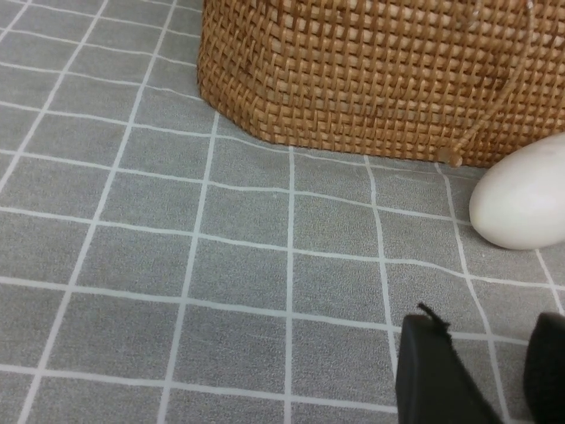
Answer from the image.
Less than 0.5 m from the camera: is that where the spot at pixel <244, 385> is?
Yep
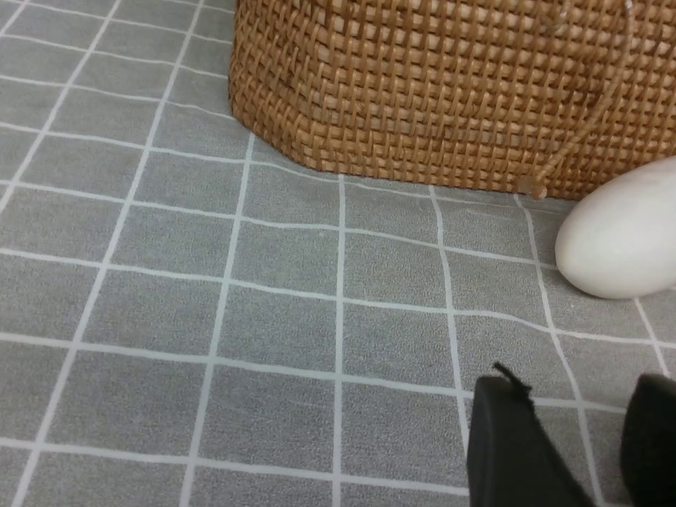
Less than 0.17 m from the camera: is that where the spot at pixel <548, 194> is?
Nope
